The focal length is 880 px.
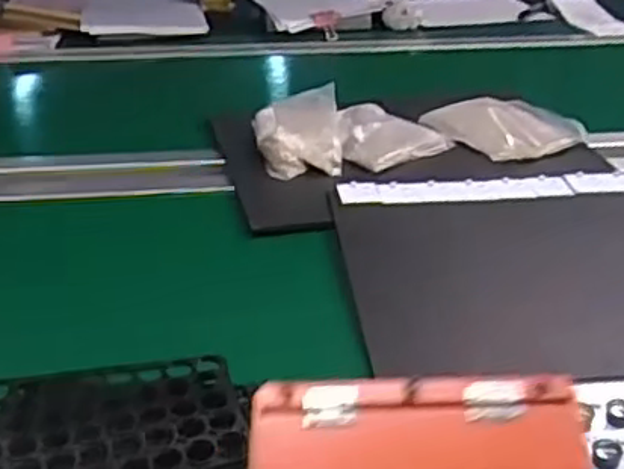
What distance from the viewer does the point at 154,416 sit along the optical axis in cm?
65.2

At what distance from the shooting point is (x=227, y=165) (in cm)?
114.3

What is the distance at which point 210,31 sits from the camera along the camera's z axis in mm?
1604

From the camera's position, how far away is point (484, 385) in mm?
458

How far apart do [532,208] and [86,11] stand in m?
0.957

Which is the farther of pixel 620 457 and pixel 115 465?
pixel 620 457

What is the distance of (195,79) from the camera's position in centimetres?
154.7

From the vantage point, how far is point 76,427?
0.640m

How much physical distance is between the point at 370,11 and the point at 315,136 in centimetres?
61.6

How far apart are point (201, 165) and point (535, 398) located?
2.550 feet

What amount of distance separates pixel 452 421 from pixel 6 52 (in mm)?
1272

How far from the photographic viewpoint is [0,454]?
617 mm

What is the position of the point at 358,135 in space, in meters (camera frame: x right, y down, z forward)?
(0.061, -0.130, 1.160)

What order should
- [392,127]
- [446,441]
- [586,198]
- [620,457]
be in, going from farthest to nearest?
[392,127] > [586,198] > [620,457] > [446,441]

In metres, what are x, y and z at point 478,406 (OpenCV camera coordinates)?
(0.085, 0.087, 0.453)

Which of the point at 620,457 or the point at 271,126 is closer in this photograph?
the point at 620,457

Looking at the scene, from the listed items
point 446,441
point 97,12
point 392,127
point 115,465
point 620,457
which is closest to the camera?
point 446,441

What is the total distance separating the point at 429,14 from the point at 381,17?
9.3 centimetres

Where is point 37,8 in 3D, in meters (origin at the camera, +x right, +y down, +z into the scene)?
(-0.500, -0.411, 1.594)

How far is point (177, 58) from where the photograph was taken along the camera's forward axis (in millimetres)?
1533

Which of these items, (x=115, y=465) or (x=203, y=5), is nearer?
(x=115, y=465)

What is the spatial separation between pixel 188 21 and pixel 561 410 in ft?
4.337

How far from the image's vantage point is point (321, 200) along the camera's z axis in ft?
3.422
